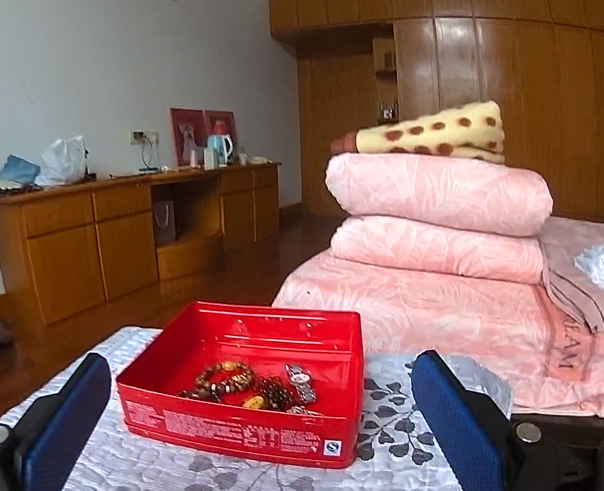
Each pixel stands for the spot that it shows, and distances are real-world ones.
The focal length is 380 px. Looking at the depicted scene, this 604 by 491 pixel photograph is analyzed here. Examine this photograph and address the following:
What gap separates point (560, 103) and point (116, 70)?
11.591 ft

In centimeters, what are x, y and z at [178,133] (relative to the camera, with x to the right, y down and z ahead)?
(-91.6, -85.1, 264.8)

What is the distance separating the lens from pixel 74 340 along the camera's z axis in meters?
1.383

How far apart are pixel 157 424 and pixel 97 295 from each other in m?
1.580

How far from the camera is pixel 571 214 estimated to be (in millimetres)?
2730

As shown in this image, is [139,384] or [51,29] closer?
[139,384]

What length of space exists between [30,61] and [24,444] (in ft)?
7.457

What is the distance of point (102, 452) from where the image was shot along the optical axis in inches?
12.06

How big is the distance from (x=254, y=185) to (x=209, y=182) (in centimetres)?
45.9

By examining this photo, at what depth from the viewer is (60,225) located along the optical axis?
1429 mm

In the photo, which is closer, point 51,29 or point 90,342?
point 90,342

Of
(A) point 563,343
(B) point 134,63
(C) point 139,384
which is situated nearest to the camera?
(C) point 139,384

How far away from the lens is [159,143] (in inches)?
97.86

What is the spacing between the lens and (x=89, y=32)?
70.75 inches

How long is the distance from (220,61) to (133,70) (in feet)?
3.291

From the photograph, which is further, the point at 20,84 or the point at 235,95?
the point at 235,95

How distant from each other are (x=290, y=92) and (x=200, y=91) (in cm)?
155.2

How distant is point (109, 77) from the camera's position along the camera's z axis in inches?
79.19

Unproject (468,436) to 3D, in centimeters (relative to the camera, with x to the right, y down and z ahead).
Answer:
(4.5, 4.9, 8.2)

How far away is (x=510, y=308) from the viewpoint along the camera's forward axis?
0.790 meters

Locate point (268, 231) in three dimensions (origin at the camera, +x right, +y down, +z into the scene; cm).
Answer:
(-27.2, -11.5, 307.2)

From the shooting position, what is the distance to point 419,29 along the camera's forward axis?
2.964 metres

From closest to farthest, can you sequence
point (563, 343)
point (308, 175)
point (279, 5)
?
point (563, 343) → point (279, 5) → point (308, 175)
